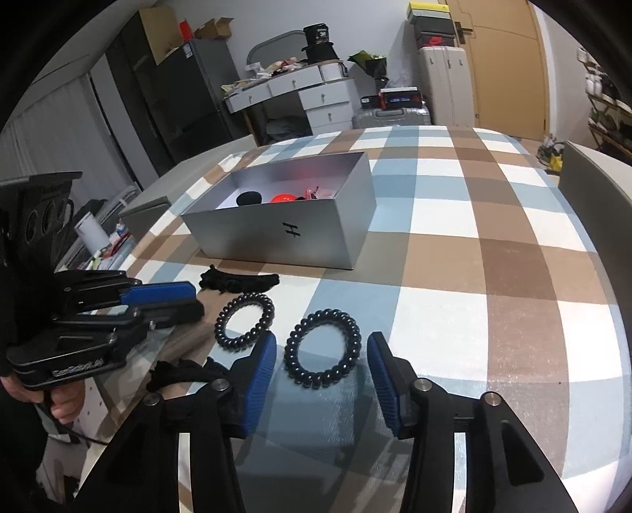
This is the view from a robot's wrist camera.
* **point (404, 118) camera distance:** 112.3 cm
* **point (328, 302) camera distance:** 17.8 cm
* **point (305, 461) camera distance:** 10.3 cm
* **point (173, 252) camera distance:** 31.6 cm
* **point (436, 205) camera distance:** 22.6 cm
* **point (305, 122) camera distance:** 174.7 cm
